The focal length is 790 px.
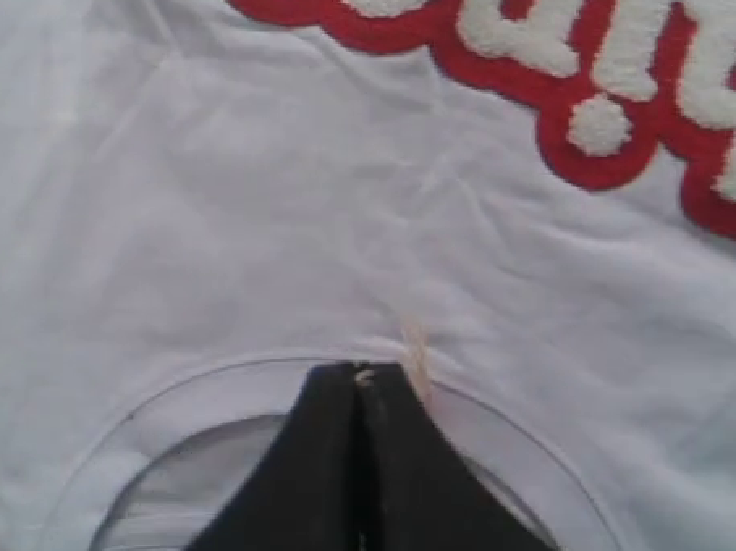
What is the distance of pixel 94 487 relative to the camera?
265 mm

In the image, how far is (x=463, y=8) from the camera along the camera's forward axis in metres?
0.261

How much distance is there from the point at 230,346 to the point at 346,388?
0.169 metres

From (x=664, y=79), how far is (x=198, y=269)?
16.7 centimetres

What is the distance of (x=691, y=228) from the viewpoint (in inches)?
10.34

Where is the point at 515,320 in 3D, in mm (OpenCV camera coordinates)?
(49, 15, 267)

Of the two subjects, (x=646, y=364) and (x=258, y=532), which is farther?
(x=646, y=364)

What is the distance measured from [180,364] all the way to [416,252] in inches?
3.46

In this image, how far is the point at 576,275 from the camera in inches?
10.47

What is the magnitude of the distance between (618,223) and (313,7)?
0.125m

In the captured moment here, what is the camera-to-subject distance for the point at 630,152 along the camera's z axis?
262 mm

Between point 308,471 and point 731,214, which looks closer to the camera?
point 308,471

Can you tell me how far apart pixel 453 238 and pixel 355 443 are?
176 mm

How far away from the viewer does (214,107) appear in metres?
0.267

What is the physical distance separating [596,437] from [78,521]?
0.170 meters

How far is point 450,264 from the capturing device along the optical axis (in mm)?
267

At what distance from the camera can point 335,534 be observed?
0.250 ft

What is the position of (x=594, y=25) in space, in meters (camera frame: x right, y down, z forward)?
(0.075, -0.083, 0.261)

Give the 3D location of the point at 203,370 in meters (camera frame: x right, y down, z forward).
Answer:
(-0.055, 0.032, 0.270)

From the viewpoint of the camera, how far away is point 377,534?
0.088 metres
